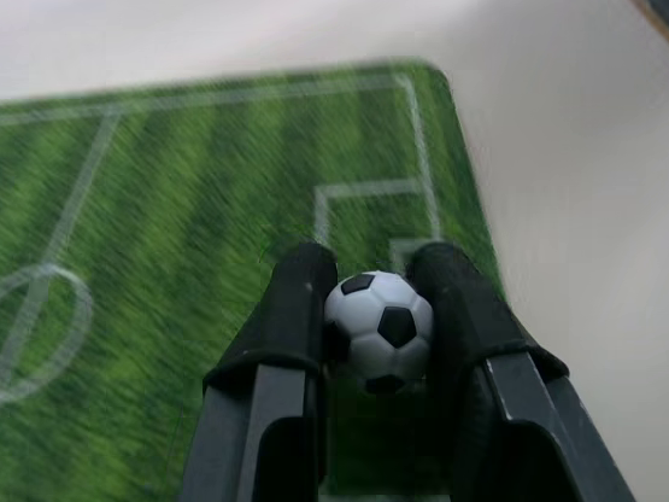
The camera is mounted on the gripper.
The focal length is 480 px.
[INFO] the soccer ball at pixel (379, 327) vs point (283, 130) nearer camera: soccer ball at pixel (379, 327)
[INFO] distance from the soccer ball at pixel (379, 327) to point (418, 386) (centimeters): 2.3
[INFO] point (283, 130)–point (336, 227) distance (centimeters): 4.2
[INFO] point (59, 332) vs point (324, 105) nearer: point (59, 332)
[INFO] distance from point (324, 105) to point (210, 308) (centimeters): 7.5
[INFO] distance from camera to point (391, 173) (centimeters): 13.4
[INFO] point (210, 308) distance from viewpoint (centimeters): 11.3
